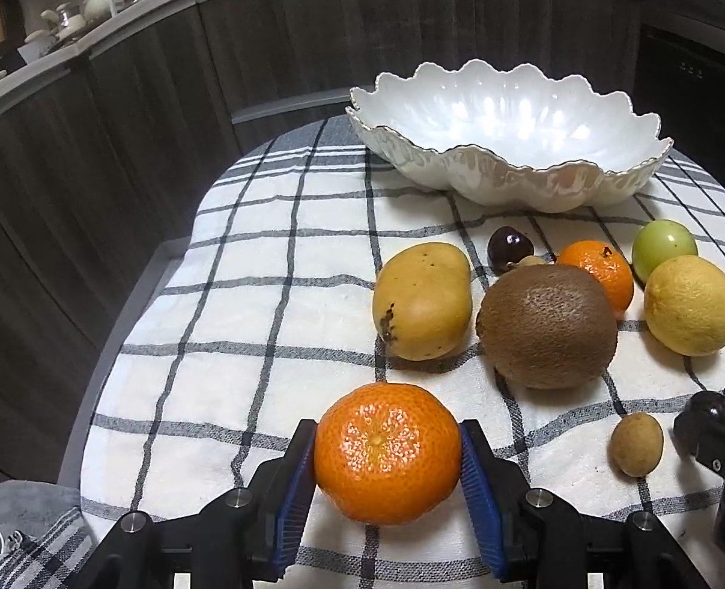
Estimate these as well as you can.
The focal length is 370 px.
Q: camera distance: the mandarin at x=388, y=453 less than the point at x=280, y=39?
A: Yes.
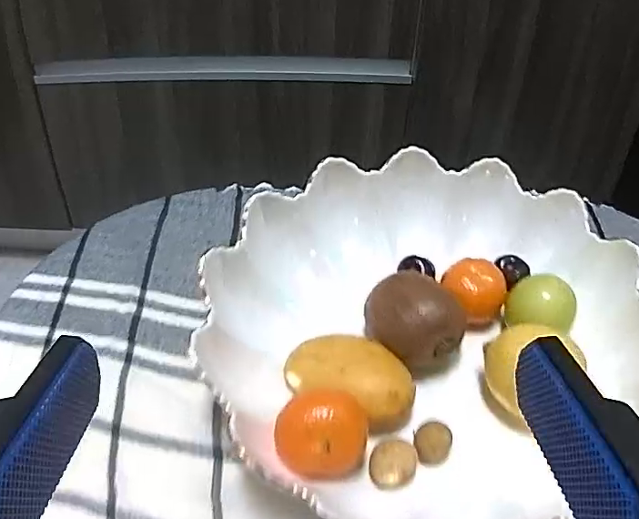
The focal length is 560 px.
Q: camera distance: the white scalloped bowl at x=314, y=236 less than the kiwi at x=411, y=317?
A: No.
